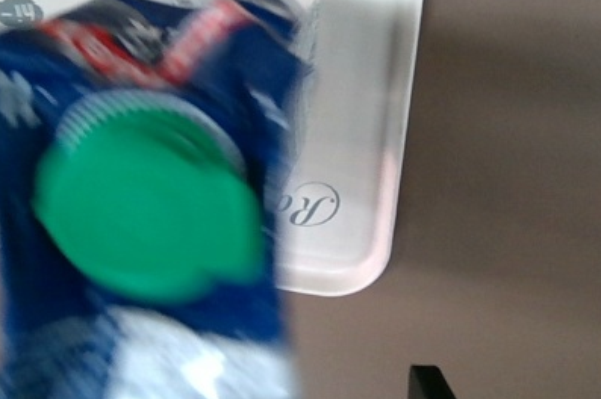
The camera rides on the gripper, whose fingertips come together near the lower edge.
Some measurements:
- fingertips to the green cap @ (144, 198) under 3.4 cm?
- No.
